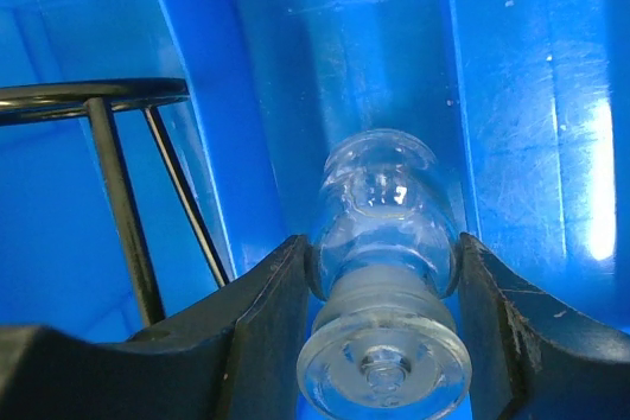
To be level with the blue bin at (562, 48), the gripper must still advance 7 centimetres.
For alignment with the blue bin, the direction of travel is right.
